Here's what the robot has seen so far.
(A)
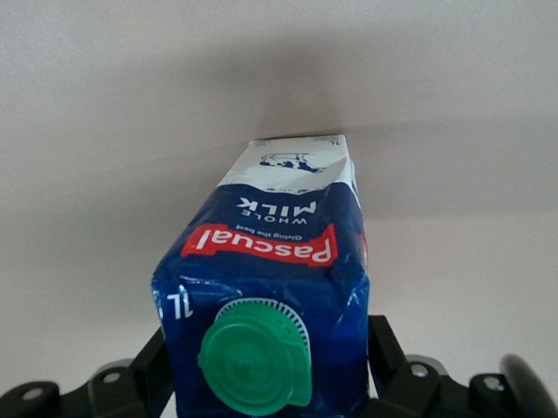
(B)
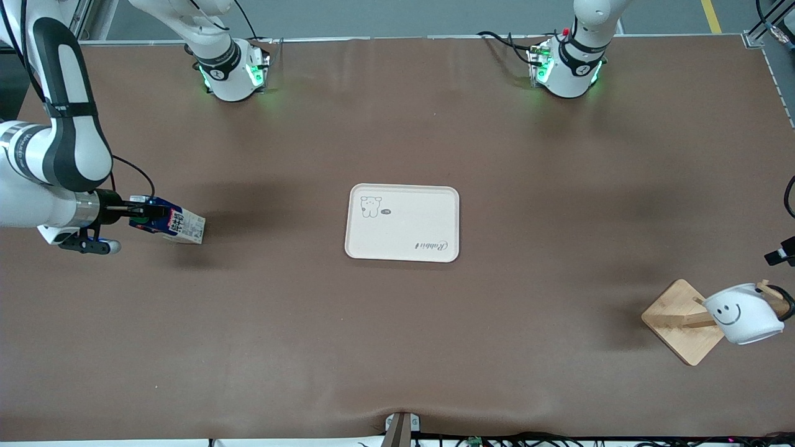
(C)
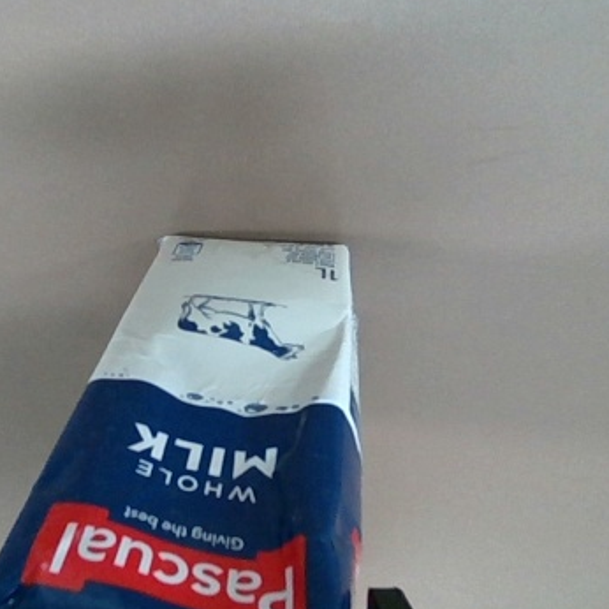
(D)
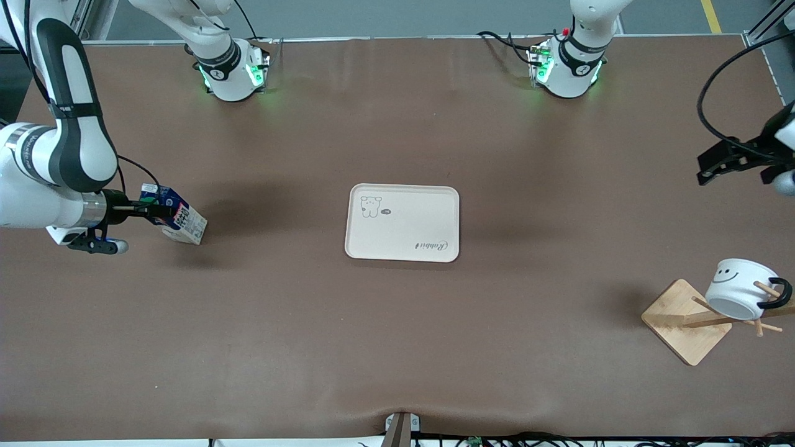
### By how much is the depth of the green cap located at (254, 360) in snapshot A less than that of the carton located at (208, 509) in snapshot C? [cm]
4.7

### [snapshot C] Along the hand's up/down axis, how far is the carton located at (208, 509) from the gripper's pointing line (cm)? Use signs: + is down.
-2.8

